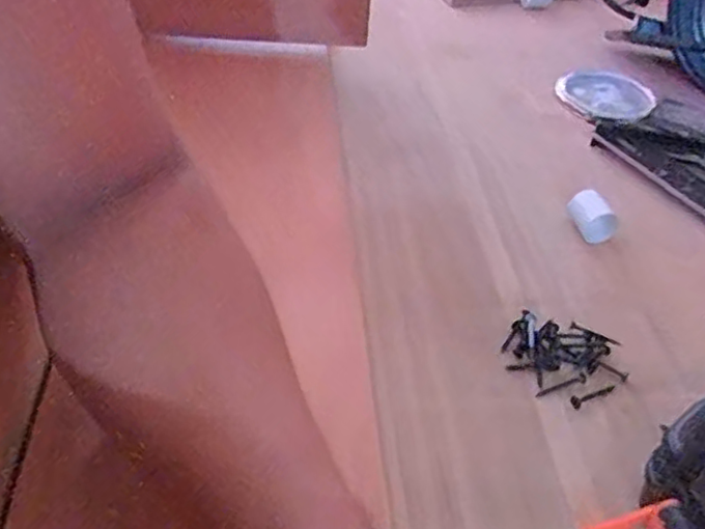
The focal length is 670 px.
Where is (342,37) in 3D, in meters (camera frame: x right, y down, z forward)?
(-0.009, -0.216, 0.639)

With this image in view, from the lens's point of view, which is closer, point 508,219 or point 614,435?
point 614,435

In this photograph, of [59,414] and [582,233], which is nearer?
[59,414]

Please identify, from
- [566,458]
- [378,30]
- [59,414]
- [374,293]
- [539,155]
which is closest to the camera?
[59,414]

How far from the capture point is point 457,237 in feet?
1.67

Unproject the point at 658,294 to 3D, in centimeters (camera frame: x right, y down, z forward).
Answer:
(21.4, 2.1, 46.6)

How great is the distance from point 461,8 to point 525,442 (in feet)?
1.82

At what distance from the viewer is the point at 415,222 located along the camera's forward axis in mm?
524

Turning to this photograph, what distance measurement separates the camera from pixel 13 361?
11.86 inches

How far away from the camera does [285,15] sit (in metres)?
0.64

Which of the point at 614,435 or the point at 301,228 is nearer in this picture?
the point at 614,435

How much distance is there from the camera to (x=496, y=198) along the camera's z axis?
0.54 m

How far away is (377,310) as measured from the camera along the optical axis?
450 mm

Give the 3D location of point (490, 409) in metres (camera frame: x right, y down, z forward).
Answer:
(0.082, 0.086, 0.396)

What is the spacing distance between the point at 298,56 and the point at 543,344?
0.38 meters

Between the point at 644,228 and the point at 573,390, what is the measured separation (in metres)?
0.18

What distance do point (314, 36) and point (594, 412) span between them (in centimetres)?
43.7

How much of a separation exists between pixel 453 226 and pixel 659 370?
0.596ft

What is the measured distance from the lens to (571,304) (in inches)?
17.68

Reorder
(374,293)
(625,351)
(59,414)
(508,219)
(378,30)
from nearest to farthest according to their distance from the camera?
(59,414) → (625,351) → (374,293) → (508,219) → (378,30)

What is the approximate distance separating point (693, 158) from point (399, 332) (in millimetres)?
306

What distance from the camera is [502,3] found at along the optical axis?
78.8 cm

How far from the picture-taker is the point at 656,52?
0.66m
